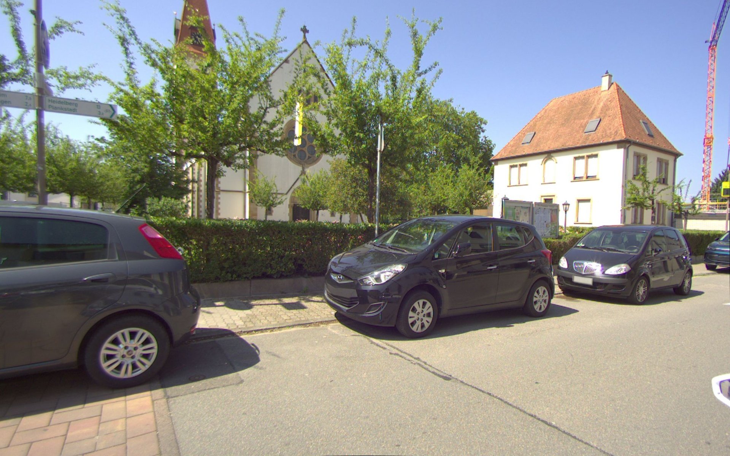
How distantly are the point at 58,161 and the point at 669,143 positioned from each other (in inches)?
1760

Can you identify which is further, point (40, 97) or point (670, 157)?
point (670, 157)

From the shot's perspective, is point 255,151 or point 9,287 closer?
point 9,287

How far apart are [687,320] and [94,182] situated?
84.5 feet

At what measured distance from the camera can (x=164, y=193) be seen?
36736mm

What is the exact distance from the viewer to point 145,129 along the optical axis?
20.6ft

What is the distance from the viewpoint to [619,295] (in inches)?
323

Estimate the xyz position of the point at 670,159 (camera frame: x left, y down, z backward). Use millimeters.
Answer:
(-26998, -6126, -33401)

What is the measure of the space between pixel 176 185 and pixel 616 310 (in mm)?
40258

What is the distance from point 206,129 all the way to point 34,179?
1686 cm

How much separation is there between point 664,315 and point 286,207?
35.1 m

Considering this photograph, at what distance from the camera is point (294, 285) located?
23.3ft

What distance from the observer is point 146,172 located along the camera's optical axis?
38034 millimetres

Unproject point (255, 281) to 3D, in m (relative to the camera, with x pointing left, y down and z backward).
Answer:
(2.01, 0.87, -6.70)

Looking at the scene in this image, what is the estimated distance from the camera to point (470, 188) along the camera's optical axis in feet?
71.4

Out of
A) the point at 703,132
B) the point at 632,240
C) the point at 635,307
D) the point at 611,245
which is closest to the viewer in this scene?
the point at 635,307

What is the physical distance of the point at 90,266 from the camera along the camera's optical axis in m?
3.05

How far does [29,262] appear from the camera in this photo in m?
2.81

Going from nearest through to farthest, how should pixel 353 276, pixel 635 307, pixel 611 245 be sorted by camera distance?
pixel 353 276 < pixel 635 307 < pixel 611 245

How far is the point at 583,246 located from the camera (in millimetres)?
8586

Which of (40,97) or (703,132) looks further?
(703,132)

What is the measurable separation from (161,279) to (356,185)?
48.6 ft

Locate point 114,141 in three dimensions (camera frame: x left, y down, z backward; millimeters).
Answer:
(4498, -1532, -6645)
